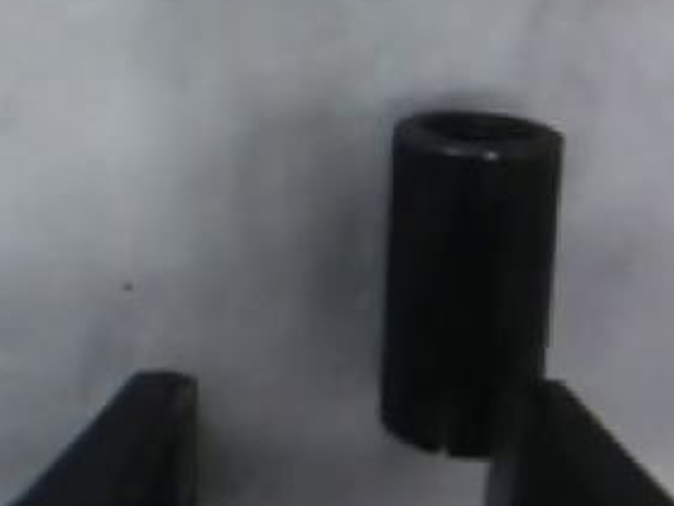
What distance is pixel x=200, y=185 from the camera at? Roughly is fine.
Maybe 12 cm.
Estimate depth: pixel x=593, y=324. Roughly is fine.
Looks like 14 cm.
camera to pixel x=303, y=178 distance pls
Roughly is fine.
Its depth is about 12 cm.
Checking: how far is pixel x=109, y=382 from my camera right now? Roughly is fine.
Its depth is about 13 cm.
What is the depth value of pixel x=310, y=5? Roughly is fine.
I'd say 12 cm.
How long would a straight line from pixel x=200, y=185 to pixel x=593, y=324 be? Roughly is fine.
Around 5 cm, point to point.
